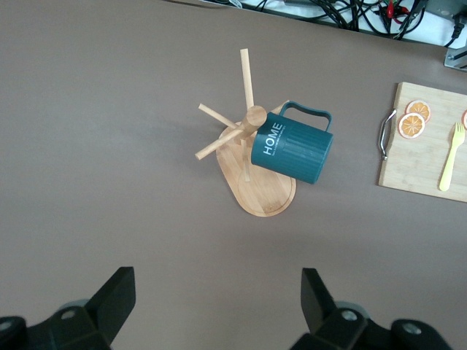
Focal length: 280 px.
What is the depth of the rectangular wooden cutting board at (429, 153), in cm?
63.5
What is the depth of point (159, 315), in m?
0.626
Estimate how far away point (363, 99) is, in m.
0.638
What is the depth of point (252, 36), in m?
0.615
